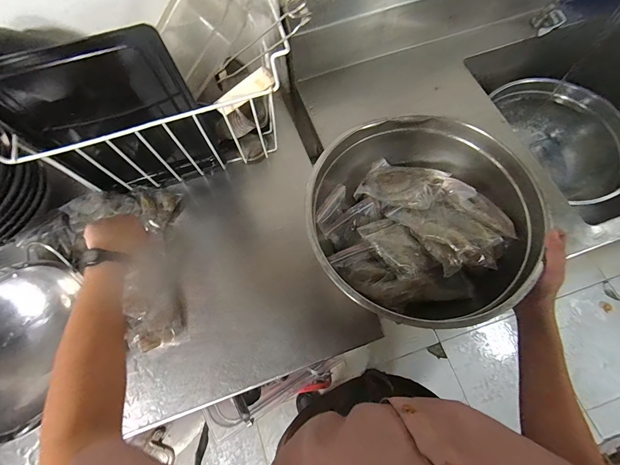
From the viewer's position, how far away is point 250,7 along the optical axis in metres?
0.576

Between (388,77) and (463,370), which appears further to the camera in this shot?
(463,370)

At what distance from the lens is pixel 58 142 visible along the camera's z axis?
47.0 cm

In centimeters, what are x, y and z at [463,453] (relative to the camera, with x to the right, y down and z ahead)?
(12.6, 18.1, 25.7)

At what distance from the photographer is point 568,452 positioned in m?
0.380

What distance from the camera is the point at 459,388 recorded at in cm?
127.6

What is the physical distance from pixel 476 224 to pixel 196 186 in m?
0.537

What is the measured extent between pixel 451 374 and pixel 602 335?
717mm

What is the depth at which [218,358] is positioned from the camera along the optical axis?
51.5cm

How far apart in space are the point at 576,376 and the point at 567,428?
4.315ft

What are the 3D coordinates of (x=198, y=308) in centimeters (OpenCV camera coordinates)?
(-20.2, 13.7, 56.7)

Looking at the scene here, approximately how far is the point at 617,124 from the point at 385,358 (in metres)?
1.087

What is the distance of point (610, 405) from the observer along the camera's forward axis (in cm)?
127.9

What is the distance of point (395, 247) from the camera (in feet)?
1.535

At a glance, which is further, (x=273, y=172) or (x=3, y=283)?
(x=273, y=172)

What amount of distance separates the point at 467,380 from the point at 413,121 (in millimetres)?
1196

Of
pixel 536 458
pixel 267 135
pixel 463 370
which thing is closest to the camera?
pixel 536 458

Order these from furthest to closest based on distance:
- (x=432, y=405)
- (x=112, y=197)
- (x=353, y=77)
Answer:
(x=353, y=77), (x=112, y=197), (x=432, y=405)

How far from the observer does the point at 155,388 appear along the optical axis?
502mm

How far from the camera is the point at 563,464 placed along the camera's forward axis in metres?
0.252

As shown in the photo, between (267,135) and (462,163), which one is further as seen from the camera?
(267,135)

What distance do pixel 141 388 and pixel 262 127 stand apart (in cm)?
52.5

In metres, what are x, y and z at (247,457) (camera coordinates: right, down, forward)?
(-0.240, 0.872, 1.212)
